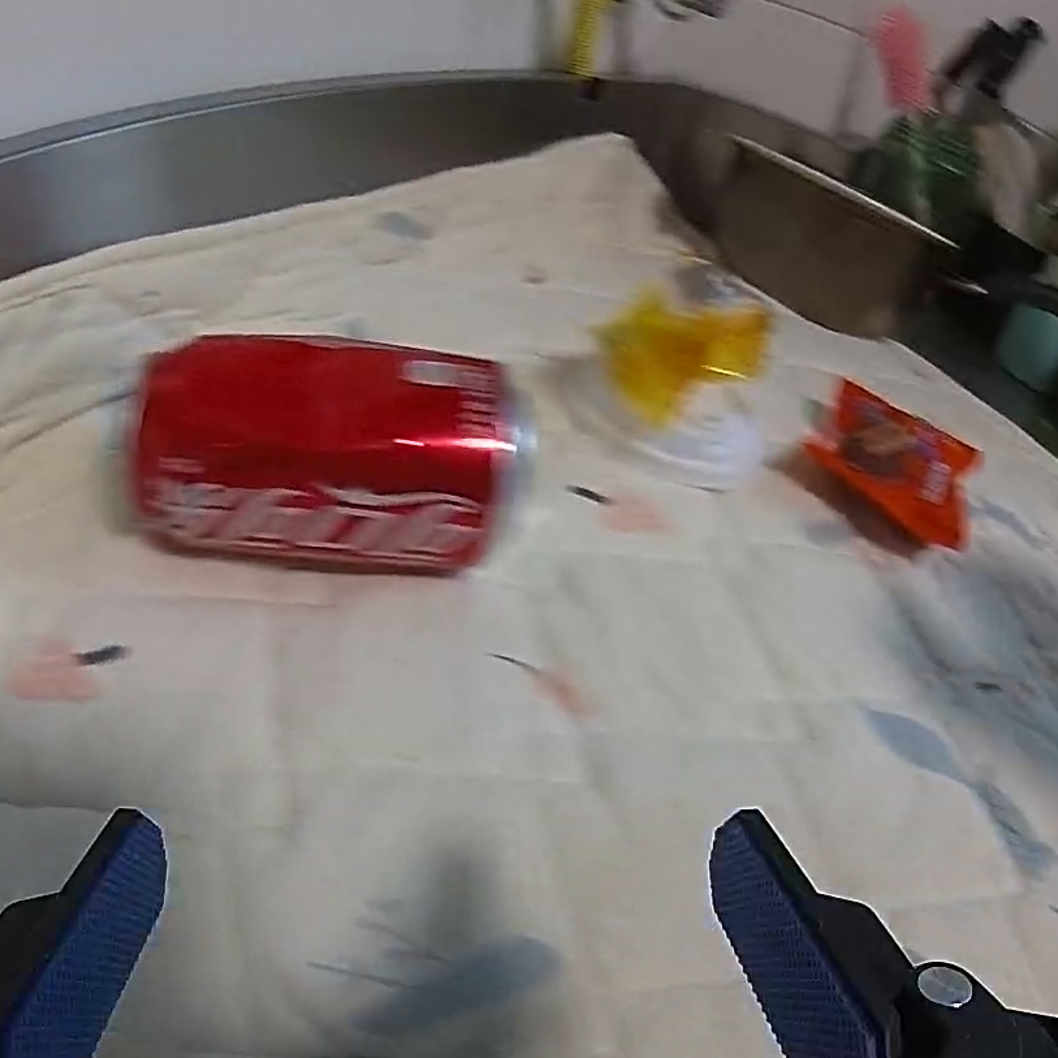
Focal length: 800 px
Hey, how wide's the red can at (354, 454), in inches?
Somewhere near 2.5in.

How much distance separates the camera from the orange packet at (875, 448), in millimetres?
318mm from the camera.

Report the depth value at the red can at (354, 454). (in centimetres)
Somewhere near 20.9cm.

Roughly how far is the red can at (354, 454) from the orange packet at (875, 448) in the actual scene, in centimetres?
~24.6cm

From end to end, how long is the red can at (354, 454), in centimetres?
close to 10.7cm

